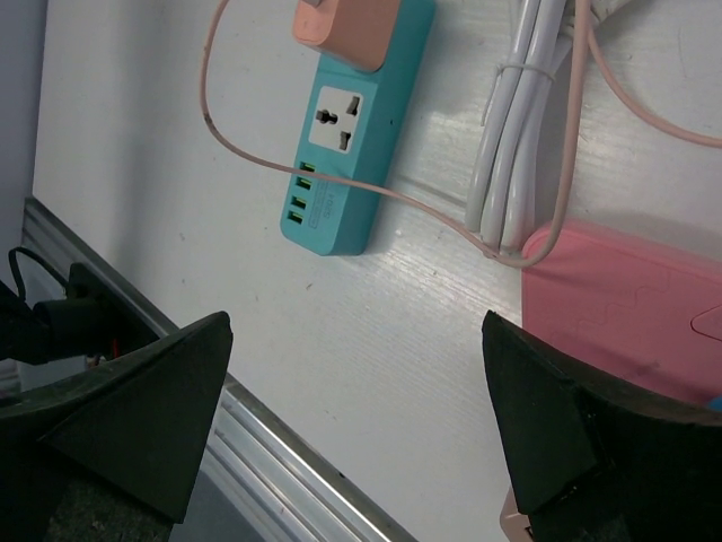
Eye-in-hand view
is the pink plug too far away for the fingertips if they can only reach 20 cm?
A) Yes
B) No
B
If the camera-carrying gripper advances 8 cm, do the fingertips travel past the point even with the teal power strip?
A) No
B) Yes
A
